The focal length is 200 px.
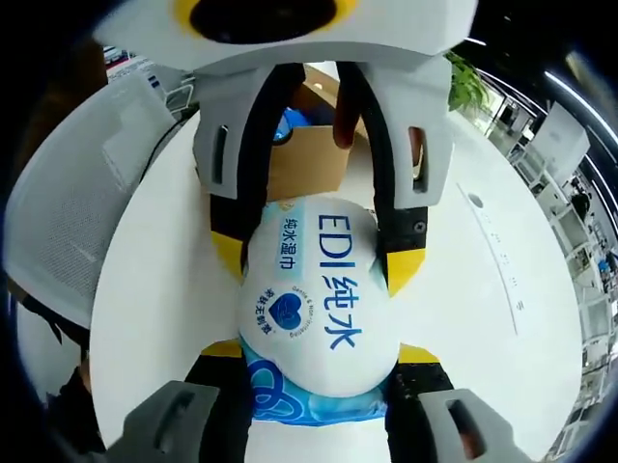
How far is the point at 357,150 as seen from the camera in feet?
1.004

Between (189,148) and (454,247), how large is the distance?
1.462 ft

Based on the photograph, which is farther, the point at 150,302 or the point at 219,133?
the point at 150,302

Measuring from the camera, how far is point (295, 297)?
85 mm

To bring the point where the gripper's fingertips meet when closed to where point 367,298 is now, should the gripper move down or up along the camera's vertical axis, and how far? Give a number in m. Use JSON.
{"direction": "up", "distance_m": 0.033}

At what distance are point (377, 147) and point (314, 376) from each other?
0.090 metres

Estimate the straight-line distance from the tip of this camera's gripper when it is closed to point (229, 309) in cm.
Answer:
9.4

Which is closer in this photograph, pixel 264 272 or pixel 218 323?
pixel 264 272

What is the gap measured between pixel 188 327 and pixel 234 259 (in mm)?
97

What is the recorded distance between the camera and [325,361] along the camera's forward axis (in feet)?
0.228

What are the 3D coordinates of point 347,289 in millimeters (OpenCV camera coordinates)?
(12, 18, 89)

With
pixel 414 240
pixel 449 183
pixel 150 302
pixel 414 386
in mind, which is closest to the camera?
pixel 414 386

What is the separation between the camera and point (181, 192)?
0.720 ft

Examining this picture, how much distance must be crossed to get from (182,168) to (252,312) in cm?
28.6

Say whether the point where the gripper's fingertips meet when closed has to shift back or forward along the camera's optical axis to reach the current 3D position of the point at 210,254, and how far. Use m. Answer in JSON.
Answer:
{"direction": "forward", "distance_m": 0.055}

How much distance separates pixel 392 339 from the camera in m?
0.078

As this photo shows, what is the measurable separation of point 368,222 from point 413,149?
5.6 cm

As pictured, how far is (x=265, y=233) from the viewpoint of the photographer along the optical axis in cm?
10.7

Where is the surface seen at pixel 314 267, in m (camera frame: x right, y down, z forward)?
(-0.002, 0.009, 0.094)

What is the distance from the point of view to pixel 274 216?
0.113 meters

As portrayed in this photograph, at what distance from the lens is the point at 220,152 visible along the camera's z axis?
76mm

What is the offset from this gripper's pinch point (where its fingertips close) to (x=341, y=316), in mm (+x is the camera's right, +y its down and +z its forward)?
(-2, -27, -47)

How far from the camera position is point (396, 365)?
74mm

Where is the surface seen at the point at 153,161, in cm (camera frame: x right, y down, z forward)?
(-30.6, -16.0, 25.7)

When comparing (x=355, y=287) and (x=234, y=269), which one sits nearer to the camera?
(x=355, y=287)

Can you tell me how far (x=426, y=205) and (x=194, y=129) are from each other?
0.444 m

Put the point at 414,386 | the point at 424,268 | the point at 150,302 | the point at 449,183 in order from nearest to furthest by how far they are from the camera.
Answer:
the point at 414,386, the point at 150,302, the point at 424,268, the point at 449,183
